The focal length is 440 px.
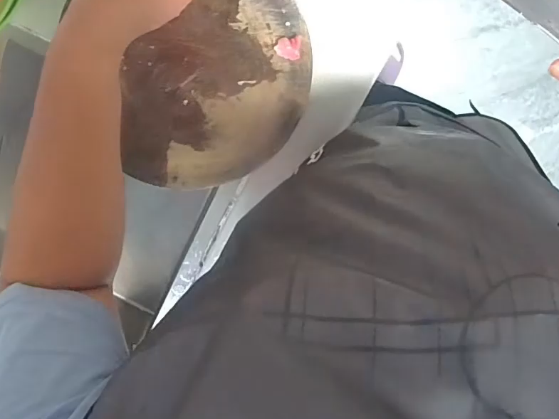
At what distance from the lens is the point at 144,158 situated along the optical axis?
0.49 meters

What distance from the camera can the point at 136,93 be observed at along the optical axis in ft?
1.49

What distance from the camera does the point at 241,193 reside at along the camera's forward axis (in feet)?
1.83

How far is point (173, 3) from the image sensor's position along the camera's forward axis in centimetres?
23.6

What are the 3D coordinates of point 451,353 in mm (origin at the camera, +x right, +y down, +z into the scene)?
(78, 67, 182)

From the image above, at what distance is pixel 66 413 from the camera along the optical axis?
209 mm

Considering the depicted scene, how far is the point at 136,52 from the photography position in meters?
0.44

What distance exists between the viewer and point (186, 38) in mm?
425

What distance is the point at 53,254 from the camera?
284mm

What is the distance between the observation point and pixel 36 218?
27.0cm
